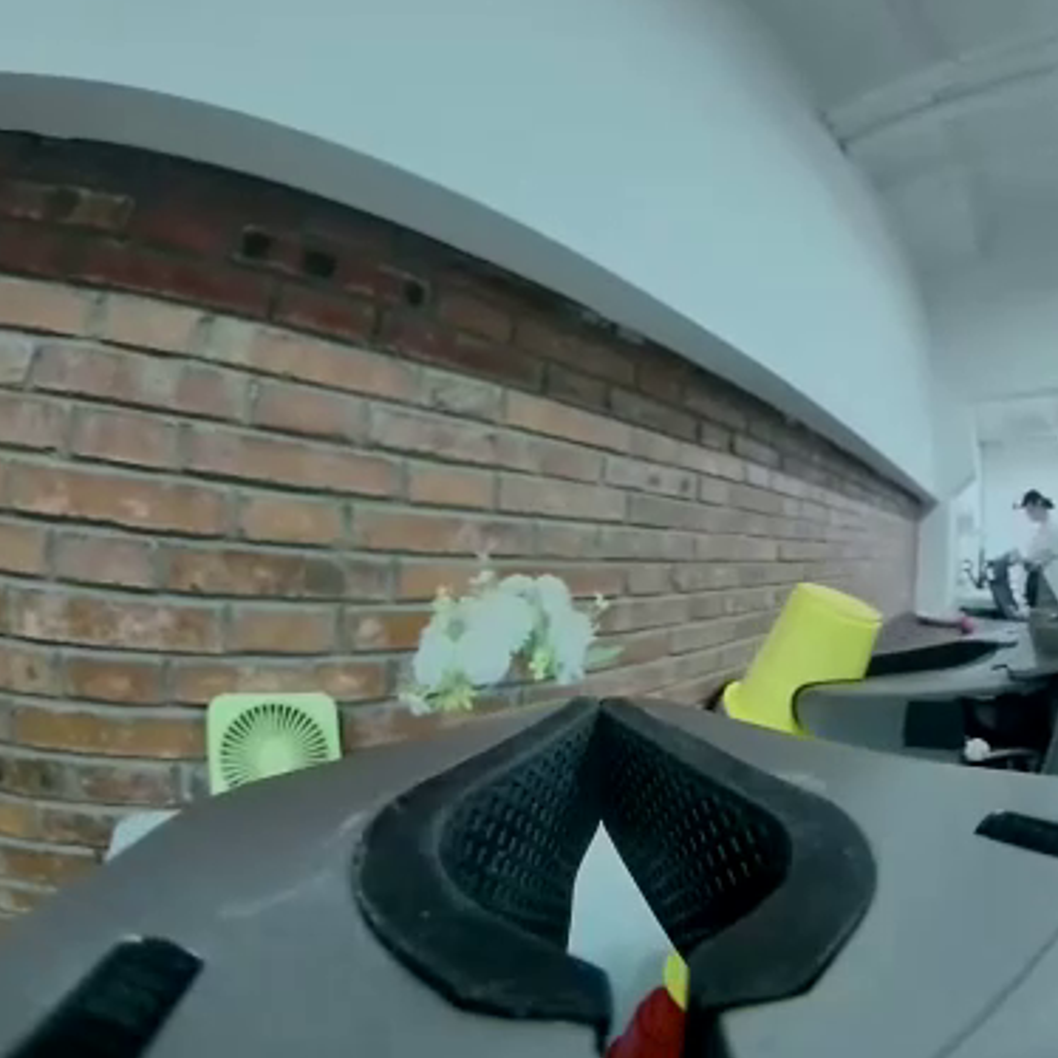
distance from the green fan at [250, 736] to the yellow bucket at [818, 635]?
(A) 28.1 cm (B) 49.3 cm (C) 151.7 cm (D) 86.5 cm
(B) 49.3 cm
